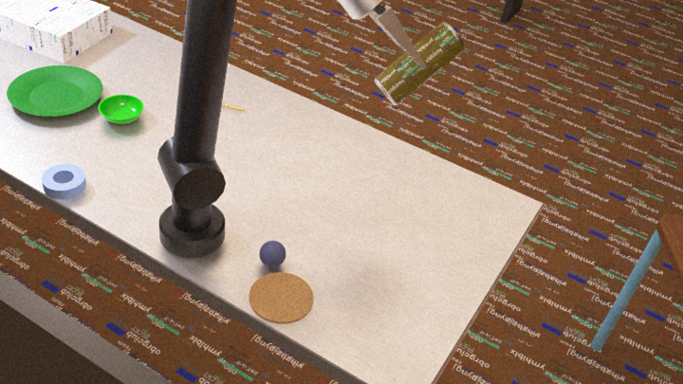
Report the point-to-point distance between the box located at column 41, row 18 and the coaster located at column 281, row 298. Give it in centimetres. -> 81 centimeters
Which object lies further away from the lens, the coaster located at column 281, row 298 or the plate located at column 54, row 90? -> The plate
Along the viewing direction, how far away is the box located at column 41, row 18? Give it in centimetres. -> 141 centimeters
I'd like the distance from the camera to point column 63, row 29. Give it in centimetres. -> 139 centimeters
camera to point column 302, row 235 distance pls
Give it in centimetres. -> 113 centimeters
